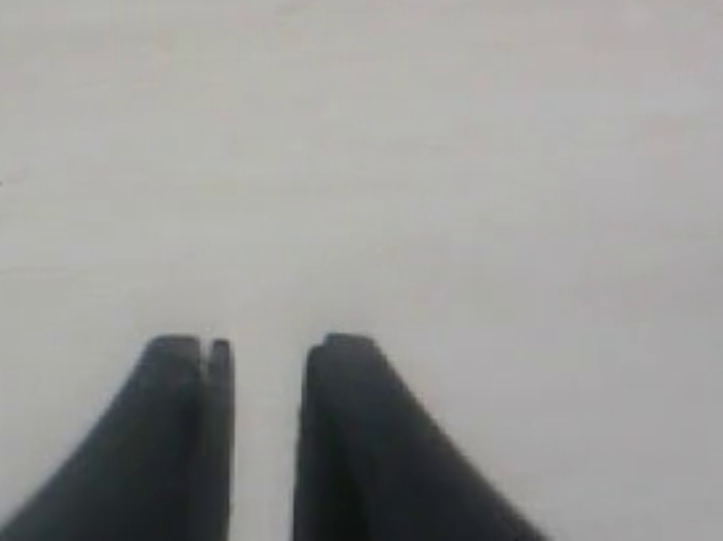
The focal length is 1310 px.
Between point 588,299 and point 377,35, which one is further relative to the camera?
point 377,35

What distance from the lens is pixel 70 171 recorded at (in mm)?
473

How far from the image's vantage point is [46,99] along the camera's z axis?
51.2cm

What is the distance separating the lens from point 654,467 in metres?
0.361

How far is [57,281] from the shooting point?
0.425 metres

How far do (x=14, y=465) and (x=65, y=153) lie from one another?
153 mm

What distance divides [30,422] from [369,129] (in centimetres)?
17.8

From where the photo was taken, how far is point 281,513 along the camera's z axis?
1.150ft

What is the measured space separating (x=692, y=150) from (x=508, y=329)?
0.389 ft

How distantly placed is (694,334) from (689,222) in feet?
0.182

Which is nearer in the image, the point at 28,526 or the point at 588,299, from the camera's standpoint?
the point at 28,526

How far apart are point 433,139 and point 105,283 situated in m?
0.136

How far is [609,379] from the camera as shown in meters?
0.387

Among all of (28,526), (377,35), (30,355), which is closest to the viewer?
(28,526)

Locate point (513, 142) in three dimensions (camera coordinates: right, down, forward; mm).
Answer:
(55, -47, 481)

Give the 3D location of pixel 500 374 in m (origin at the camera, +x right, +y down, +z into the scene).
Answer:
(0.040, 0.030, 0.388)

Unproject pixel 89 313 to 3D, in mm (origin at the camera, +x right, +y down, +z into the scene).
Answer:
(-86, 14, 413)

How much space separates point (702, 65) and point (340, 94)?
142 millimetres

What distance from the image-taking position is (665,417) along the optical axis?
375 mm

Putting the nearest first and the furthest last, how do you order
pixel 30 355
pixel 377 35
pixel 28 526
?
pixel 28 526 → pixel 30 355 → pixel 377 35

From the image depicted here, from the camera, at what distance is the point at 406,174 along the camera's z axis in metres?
0.467

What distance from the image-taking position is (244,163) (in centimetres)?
47.5
